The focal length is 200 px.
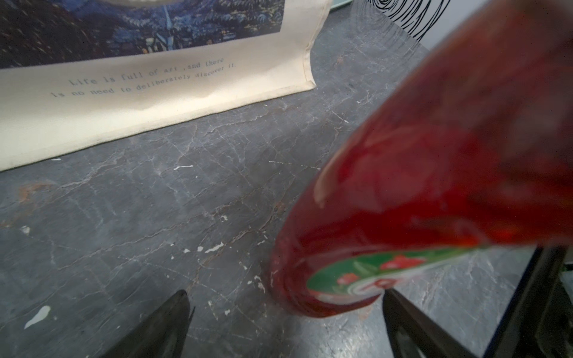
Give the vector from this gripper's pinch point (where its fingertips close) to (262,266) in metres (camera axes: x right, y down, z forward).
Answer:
(-0.017, 0.010, 0.057)

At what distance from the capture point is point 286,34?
0.20 meters

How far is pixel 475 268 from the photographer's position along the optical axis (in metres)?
0.20

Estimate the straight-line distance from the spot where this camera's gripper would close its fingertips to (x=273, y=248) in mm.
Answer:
67

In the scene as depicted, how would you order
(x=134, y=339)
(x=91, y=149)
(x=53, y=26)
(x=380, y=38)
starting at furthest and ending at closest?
1. (x=380, y=38)
2. (x=91, y=149)
3. (x=53, y=26)
4. (x=134, y=339)

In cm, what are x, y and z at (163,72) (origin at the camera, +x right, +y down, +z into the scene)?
(-9.9, -8.3, 16.3)

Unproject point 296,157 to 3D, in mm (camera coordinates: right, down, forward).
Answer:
(13, -23, 210)

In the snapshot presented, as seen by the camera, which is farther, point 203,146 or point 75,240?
point 203,146

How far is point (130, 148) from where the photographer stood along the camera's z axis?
0.569 feet

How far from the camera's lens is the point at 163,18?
0.429 feet

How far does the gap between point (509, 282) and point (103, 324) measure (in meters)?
0.34

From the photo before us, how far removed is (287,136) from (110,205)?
16.4 centimetres

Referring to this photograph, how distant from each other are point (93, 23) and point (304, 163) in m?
0.17

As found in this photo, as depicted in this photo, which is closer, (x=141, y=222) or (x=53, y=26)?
(x=53, y=26)

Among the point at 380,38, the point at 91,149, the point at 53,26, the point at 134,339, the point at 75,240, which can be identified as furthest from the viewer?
the point at 380,38

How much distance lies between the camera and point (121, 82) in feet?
0.50

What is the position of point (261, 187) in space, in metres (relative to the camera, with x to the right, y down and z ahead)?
(-0.021, 0.006, 0.184)

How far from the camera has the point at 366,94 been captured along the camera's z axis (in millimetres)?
294

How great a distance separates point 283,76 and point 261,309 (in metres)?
0.23

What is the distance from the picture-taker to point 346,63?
32.5 centimetres

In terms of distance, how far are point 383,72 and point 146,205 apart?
381 mm

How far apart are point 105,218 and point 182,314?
0.11 m

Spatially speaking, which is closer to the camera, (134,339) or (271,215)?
(134,339)

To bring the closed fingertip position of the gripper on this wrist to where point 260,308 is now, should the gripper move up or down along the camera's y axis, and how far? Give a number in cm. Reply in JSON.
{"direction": "down", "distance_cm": 3.3}

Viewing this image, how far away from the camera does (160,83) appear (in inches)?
6.76

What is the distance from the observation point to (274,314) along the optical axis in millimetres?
140

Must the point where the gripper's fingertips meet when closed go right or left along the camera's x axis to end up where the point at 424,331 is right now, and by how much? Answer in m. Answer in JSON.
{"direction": "right", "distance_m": 0.046}
